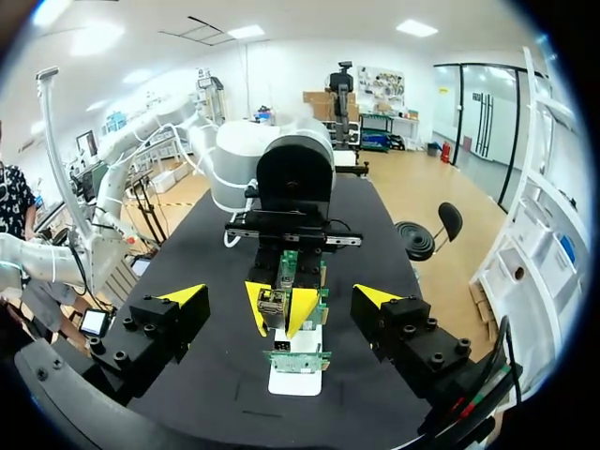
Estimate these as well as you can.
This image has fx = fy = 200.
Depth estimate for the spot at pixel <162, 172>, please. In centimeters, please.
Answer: I'd say 293.8 cm.
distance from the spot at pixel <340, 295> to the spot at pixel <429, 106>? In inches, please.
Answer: About 192.9 in, straight-line.
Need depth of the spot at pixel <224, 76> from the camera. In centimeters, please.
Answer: That's 310.0 cm.
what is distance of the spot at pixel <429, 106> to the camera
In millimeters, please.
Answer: Its depth is about 3046 mm.
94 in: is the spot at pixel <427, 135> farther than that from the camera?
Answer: yes
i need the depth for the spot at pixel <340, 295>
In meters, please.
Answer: Roughly 0.360 m.
